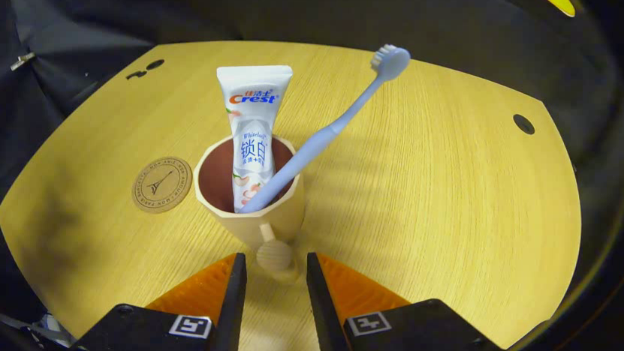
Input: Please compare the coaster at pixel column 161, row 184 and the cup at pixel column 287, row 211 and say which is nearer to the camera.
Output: The cup, by the look of it.
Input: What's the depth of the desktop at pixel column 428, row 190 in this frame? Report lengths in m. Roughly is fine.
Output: Close to 0.26 meters.
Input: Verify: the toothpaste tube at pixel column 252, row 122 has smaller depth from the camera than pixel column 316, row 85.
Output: yes
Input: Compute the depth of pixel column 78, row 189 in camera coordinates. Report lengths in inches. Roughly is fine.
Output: Around 10 inches.
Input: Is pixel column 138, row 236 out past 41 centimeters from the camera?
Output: no
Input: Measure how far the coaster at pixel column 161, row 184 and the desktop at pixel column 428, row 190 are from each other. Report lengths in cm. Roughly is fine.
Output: About 32 centimeters.
